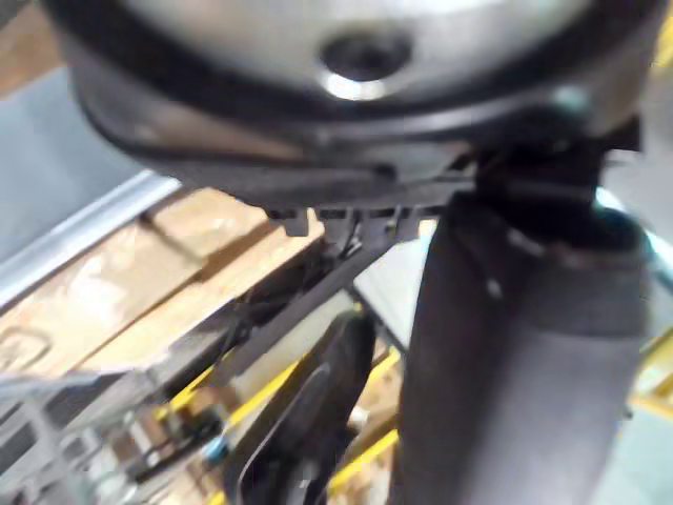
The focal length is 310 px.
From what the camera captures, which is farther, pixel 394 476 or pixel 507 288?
pixel 394 476

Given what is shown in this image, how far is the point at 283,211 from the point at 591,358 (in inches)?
3.14

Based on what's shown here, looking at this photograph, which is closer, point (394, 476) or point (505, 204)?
point (505, 204)

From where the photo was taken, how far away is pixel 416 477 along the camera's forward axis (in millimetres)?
61

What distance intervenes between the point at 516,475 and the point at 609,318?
26 millimetres

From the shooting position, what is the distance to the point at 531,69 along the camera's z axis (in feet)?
0.138

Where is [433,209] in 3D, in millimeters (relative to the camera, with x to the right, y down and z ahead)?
(23, -16, 87)

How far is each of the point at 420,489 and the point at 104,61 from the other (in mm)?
87

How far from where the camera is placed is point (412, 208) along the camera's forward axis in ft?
0.291

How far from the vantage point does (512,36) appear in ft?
0.134

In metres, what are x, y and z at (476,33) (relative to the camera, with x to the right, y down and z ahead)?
(0.016, -0.031, 0.041)

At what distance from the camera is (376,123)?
0.047 m

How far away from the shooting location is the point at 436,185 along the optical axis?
0.061 metres

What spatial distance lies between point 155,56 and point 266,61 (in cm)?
1.5

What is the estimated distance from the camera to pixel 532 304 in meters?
0.041

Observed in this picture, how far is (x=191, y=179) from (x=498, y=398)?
6.5 centimetres

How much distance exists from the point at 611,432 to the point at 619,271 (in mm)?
23

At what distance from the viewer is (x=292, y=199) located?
0.073m

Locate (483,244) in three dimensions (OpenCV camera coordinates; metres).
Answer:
(0.020, -0.004, 0.047)

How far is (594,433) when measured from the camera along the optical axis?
4.4cm
